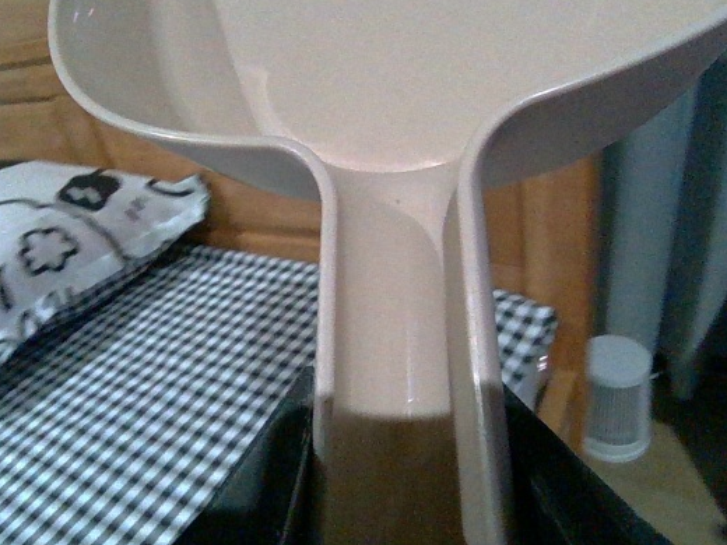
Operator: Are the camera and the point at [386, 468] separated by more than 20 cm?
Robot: Nope
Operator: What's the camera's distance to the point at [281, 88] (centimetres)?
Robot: 20.0 cm
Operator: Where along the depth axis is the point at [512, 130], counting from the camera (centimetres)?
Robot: 10.0 cm
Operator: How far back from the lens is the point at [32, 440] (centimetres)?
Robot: 54.7 cm
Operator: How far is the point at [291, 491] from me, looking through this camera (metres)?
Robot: 0.072 m
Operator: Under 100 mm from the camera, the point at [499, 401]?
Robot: Yep
